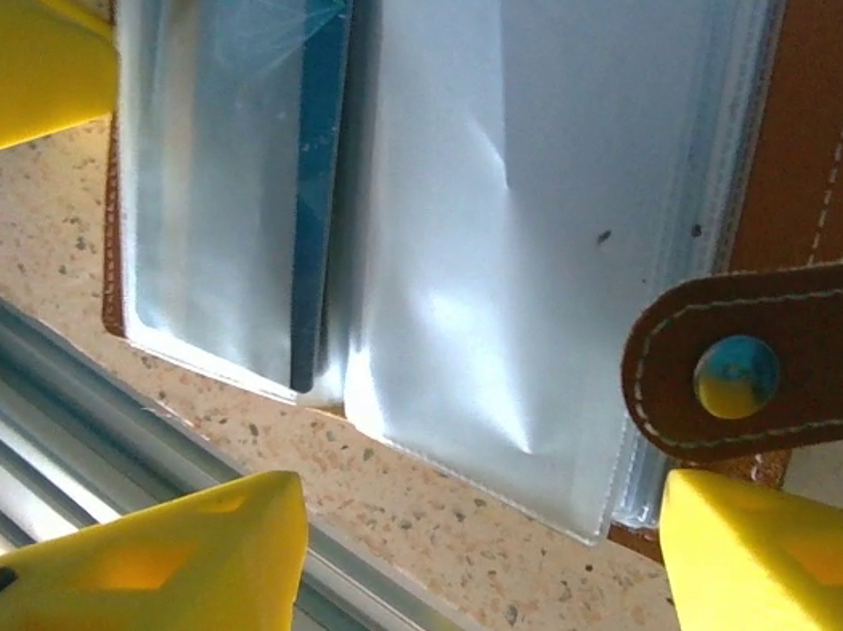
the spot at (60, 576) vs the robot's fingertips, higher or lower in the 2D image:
lower
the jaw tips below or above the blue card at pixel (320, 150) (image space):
below
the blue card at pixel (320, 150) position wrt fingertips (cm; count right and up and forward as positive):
(-2.9, 4.1, 4.2)
